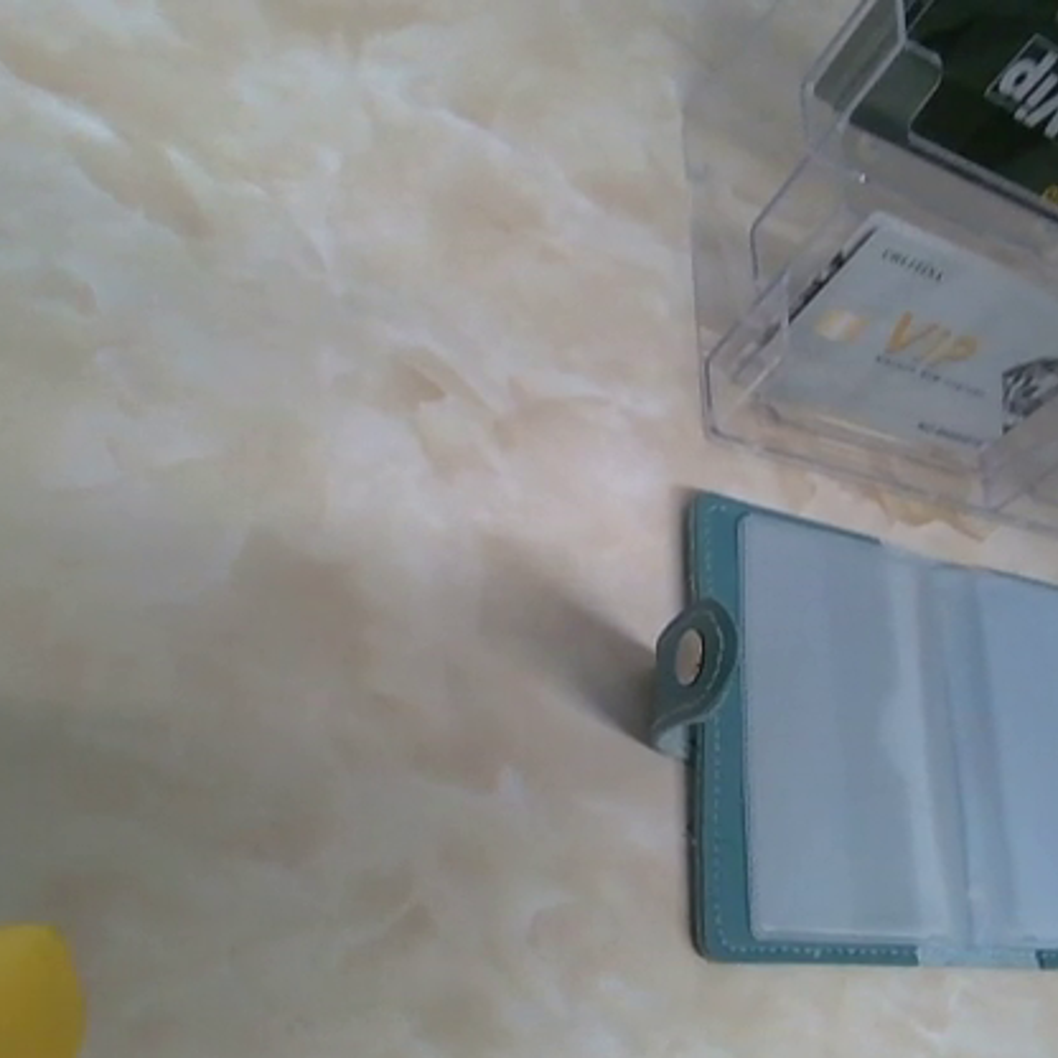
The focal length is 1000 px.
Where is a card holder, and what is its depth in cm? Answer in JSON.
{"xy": [916, 738], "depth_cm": 23.4}
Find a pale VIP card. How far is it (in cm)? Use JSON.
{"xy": [927, 344], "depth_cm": 23.6}
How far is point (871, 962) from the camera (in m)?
0.214
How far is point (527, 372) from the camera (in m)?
0.225
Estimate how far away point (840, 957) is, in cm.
21.0
